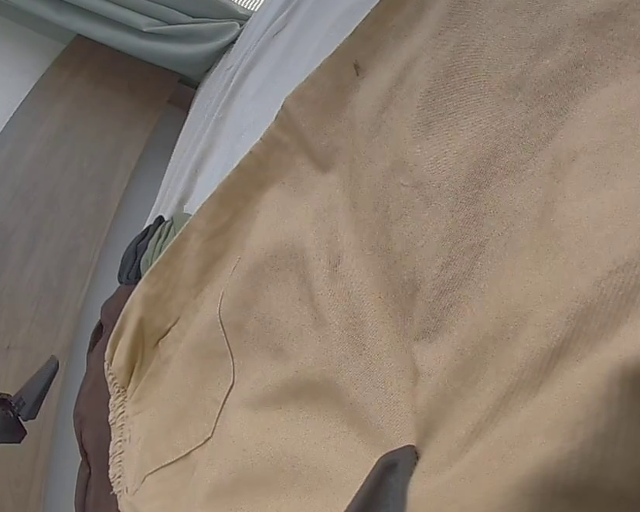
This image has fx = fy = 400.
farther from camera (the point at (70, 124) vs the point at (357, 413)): the point at (70, 124)
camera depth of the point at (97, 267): 38.5 inches
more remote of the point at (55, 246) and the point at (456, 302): the point at (55, 246)
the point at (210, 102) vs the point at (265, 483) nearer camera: the point at (265, 483)
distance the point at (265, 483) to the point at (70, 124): 49.7 inches
